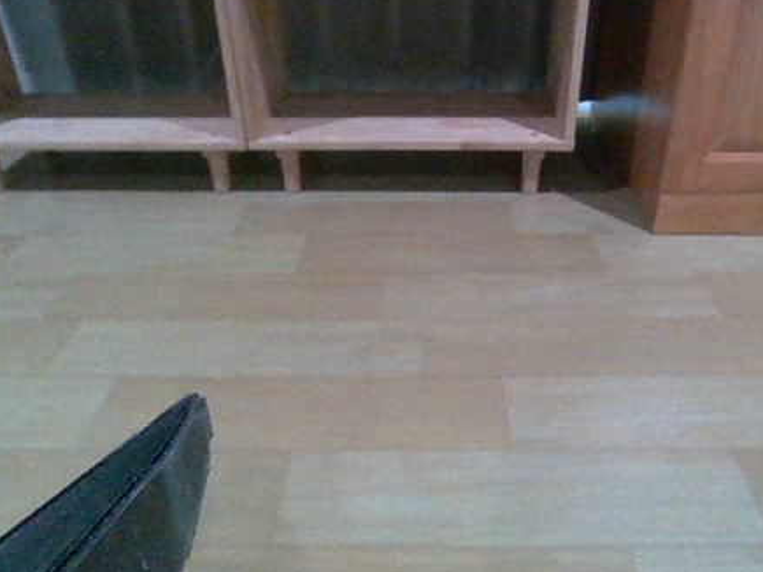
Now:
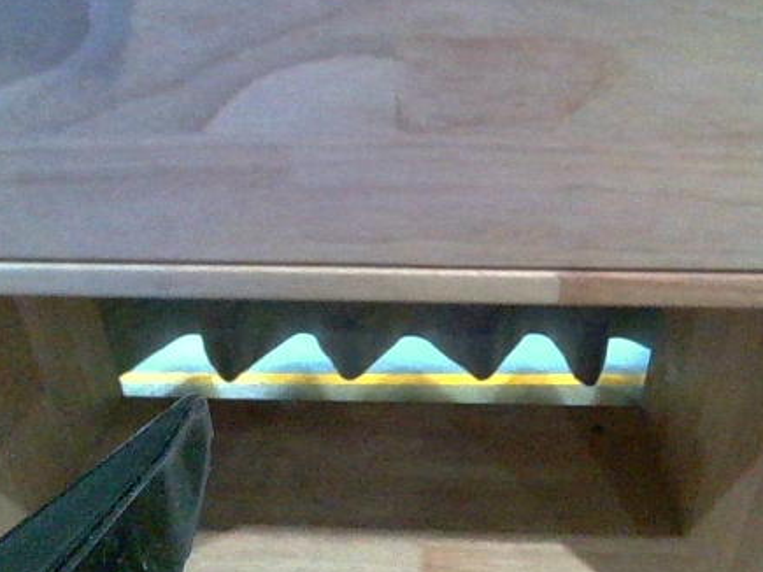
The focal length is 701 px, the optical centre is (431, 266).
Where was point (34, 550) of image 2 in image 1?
on the gripper
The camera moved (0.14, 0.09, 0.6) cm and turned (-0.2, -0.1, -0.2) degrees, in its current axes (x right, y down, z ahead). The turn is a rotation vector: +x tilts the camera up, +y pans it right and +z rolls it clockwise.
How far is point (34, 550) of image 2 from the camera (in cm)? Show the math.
Same point in image 1: it moves with the camera, so can't triangulate
Depth by eye ≈ 6.9 cm
